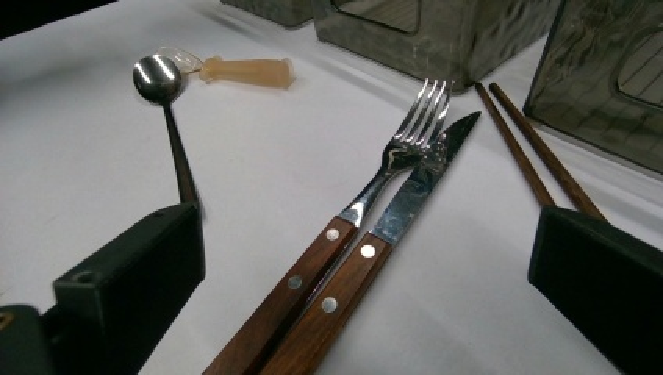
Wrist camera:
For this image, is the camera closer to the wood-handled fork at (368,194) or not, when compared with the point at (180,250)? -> no
